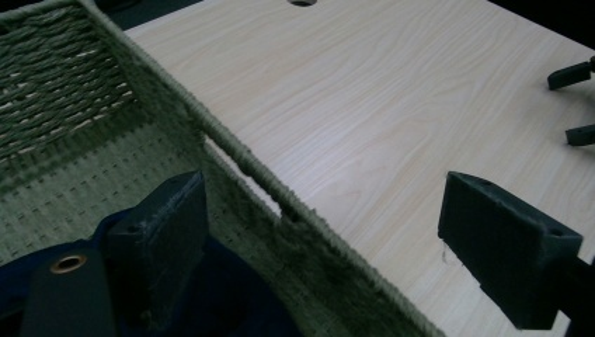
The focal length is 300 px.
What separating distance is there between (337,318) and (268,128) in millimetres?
192

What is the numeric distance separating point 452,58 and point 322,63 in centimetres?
18.5

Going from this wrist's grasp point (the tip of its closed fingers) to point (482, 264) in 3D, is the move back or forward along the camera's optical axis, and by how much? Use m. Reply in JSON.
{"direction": "back", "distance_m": 0.033}

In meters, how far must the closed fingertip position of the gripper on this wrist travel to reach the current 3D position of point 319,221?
0.03

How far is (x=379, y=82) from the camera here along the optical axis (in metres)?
0.38

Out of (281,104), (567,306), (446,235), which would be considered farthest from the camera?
(281,104)

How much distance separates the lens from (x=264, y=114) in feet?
1.09

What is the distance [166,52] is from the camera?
37.8 cm

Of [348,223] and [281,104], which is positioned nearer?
[348,223]

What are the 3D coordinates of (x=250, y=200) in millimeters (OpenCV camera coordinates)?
(-30, 21, 200)

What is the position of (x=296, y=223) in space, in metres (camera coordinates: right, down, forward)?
(0.000, 0.028, 0.154)

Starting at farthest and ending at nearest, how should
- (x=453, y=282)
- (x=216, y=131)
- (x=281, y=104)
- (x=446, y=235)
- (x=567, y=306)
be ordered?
(x=281, y=104)
(x=453, y=282)
(x=216, y=131)
(x=446, y=235)
(x=567, y=306)

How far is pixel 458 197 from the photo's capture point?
0.288 feet

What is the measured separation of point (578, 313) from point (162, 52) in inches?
16.72

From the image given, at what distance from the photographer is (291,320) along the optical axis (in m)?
0.19

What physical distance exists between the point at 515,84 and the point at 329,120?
0.27 meters

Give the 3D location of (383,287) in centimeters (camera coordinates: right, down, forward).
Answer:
(3.6, 4.9, 12.5)

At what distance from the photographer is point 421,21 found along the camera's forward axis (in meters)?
0.46

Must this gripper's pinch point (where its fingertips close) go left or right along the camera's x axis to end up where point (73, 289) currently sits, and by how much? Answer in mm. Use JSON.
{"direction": "left", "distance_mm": 50}

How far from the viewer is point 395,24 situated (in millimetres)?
448

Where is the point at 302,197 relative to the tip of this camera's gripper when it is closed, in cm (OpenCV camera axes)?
(-0.5, 2.0, 16.8)

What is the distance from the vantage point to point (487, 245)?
77 mm

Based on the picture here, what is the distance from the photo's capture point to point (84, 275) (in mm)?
57

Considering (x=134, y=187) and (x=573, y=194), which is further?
(x=573, y=194)

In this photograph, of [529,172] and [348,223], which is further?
[529,172]

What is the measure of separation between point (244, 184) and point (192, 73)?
22.1cm

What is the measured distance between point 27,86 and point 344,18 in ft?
1.26
